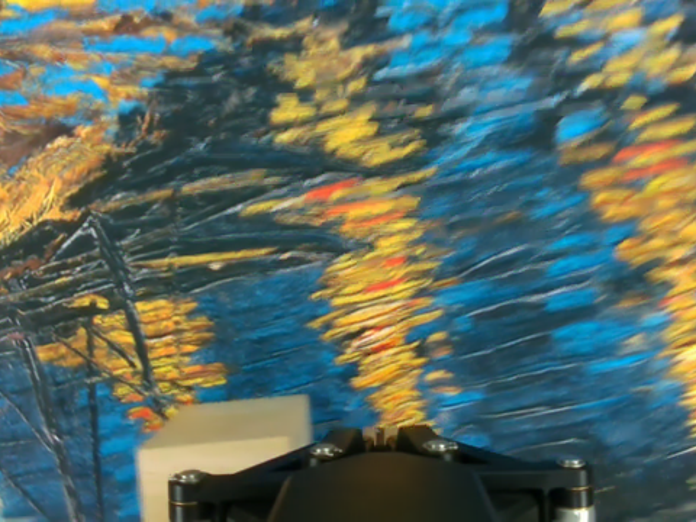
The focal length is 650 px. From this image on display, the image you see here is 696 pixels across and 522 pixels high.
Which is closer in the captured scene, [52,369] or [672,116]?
[672,116]

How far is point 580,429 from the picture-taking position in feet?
1.021

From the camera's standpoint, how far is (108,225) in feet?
1.028

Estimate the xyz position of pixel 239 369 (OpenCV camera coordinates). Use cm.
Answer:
(-5.2, 5.2, 31.7)

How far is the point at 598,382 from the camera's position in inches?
12.15

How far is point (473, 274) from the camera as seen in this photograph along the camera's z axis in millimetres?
307

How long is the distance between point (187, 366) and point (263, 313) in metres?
0.044

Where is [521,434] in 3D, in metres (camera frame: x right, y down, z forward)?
(0.084, 0.084, 0.313)

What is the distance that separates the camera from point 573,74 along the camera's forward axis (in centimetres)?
29.6

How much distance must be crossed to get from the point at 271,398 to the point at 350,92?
147mm

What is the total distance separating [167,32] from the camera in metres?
0.303

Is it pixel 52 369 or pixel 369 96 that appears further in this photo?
pixel 52 369

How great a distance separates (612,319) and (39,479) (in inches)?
11.31

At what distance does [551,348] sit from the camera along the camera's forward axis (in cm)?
30.9

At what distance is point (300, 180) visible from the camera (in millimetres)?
307

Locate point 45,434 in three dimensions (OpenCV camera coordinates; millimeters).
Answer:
(-146, 84, 325)

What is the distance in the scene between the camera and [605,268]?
0.304 metres

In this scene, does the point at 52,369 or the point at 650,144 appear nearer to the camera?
the point at 650,144

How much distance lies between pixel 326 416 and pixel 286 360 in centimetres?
3.4

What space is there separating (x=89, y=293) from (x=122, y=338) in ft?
0.086

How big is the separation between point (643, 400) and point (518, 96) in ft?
0.515
